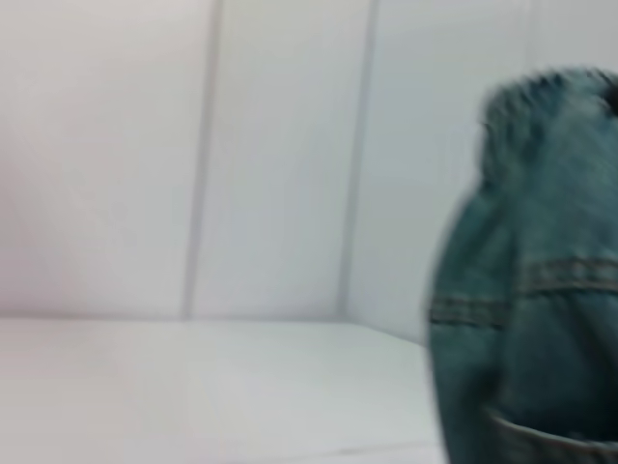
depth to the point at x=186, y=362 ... 753mm
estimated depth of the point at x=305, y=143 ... 1170mm
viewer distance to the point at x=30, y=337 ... 777mm
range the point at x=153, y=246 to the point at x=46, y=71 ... 318mm
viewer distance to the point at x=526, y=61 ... 958mm
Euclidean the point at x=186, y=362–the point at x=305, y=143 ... 562mm
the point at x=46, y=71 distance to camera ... 892mm
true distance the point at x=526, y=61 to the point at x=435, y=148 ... 218mm
